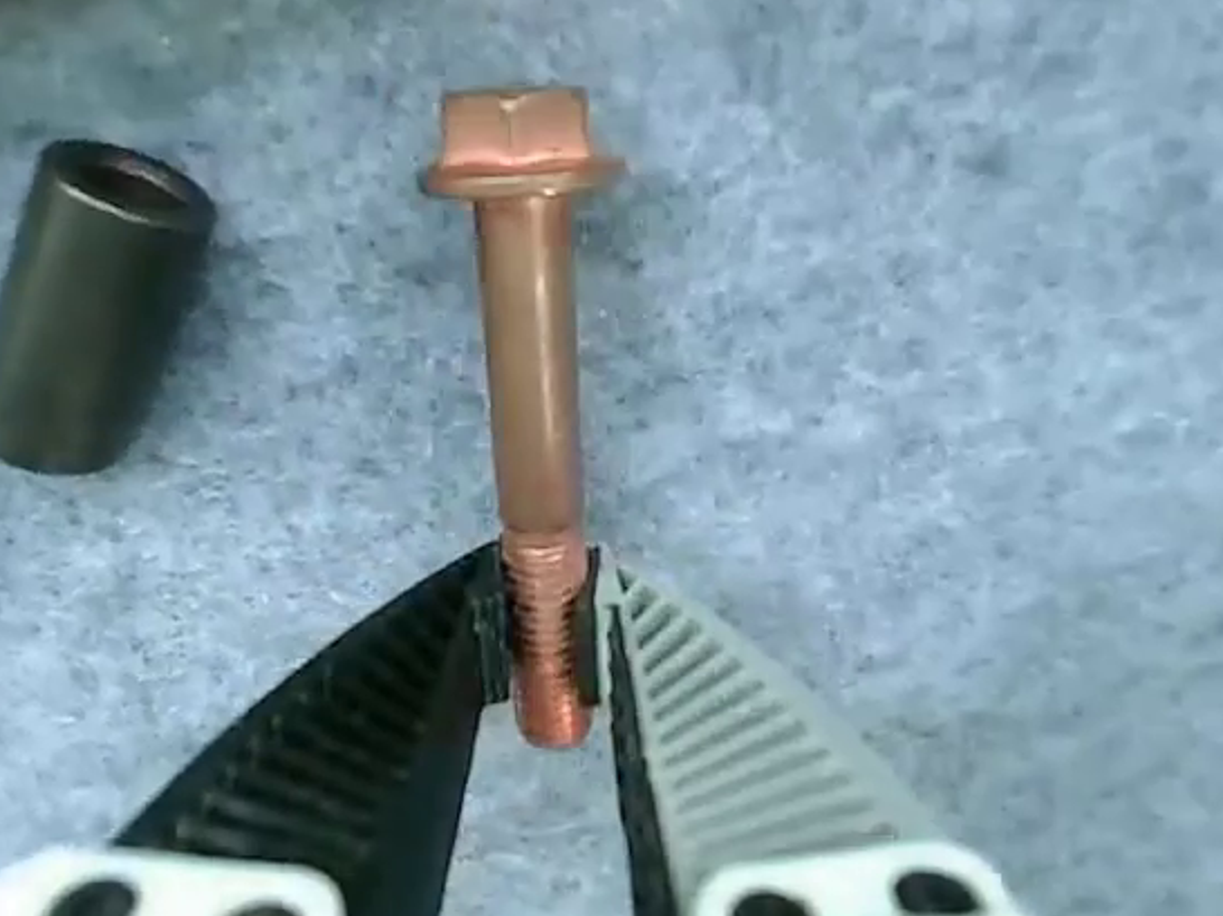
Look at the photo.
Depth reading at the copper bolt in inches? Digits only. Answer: 4.1
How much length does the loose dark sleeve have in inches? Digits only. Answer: 1.5
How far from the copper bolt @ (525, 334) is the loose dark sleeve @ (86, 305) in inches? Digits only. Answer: 1.8
